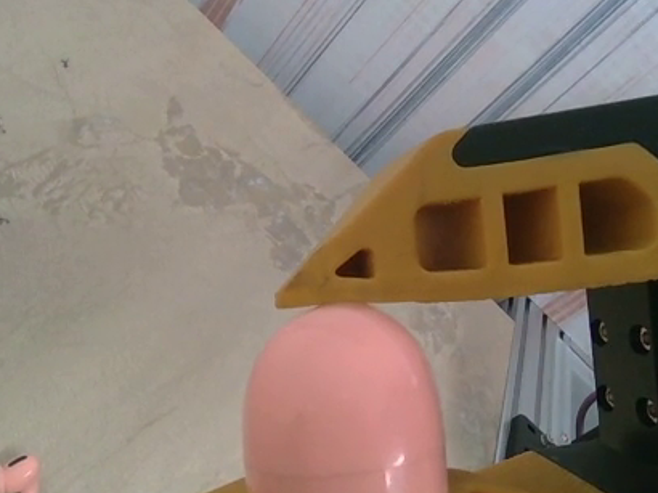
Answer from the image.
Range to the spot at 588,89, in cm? 62.6
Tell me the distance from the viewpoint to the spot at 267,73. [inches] 28.5
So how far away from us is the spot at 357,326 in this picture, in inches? 2.5
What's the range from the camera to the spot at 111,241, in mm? 389
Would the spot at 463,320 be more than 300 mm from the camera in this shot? yes
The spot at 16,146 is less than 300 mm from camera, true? no
